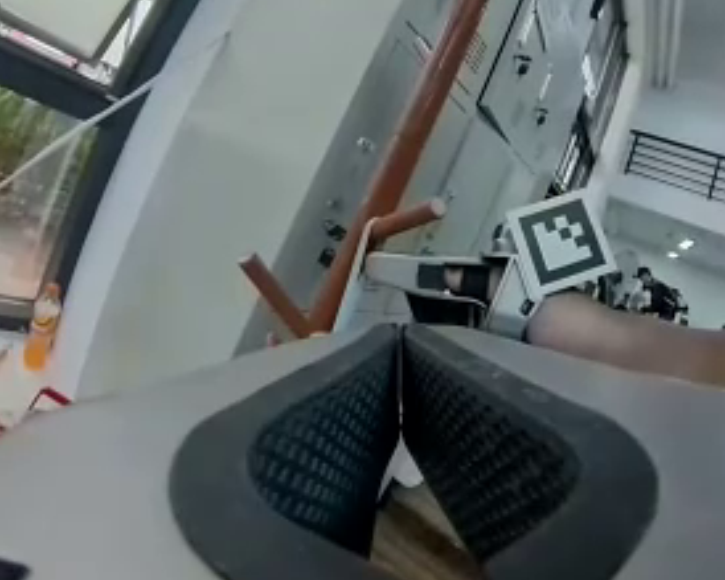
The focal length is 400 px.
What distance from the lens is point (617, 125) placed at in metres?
4.91

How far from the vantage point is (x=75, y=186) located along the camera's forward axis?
3.271ft

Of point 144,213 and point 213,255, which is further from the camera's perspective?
point 144,213

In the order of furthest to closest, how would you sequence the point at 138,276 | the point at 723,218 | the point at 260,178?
the point at 723,218, the point at 138,276, the point at 260,178

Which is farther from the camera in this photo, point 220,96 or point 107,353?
point 107,353

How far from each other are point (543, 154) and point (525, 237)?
1093 millimetres

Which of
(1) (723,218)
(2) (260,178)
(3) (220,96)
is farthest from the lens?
(1) (723,218)

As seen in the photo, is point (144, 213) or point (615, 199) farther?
point (615, 199)

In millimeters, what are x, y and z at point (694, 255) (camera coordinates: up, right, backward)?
(143, 5302, -5383)

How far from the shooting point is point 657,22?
12.547 ft

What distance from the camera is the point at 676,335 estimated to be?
281mm

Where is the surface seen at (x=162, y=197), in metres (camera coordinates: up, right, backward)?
(0.164, -0.407, -0.764)

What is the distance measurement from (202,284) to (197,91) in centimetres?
41.6

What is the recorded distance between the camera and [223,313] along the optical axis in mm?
609

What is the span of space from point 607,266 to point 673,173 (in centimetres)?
685.0

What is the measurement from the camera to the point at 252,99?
2.038 ft

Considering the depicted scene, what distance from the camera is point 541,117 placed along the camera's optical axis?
100.6 cm

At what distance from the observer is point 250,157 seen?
1.982 ft

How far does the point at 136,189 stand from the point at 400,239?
0.61 metres

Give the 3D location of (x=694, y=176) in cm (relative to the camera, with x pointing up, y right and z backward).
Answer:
(135.2, 513.5, -486.9)

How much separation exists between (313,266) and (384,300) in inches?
9.88

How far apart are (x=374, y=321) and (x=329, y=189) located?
0.36 metres

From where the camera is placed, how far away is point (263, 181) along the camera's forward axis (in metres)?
0.58
